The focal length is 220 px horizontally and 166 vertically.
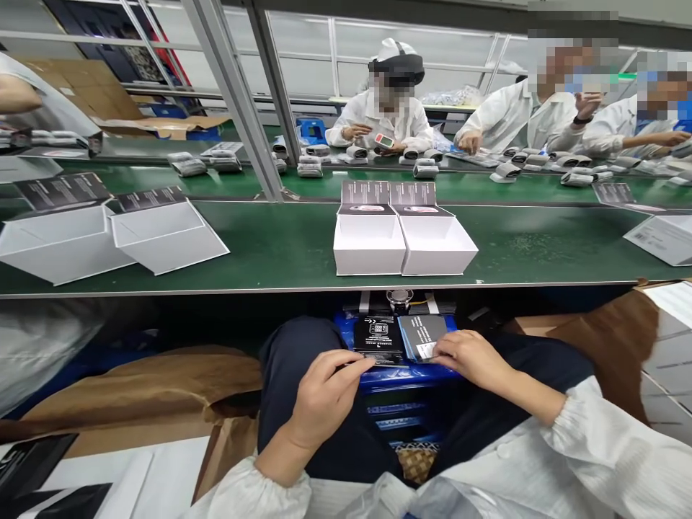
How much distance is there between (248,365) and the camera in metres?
0.562

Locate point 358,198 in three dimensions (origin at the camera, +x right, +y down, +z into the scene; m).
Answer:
(0.034, -0.195, 0.540)

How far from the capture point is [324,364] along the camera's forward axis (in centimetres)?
27.8

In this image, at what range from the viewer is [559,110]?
2.960ft

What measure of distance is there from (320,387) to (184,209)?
1.509ft

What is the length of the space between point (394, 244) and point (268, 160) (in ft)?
1.317

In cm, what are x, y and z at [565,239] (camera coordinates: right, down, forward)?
(53.3, -6.3, 46.4)

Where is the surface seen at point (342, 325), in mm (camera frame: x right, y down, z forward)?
(-4, 208, 552)

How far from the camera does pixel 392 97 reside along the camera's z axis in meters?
1.048

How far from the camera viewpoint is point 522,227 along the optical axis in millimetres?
1371

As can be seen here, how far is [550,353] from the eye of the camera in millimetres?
387

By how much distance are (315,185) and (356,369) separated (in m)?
0.760

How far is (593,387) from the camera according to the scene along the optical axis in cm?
31.4

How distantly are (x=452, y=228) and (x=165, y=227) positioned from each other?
513 mm

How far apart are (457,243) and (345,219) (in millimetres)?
206

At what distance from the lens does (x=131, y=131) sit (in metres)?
2.544

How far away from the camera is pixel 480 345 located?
1.088ft
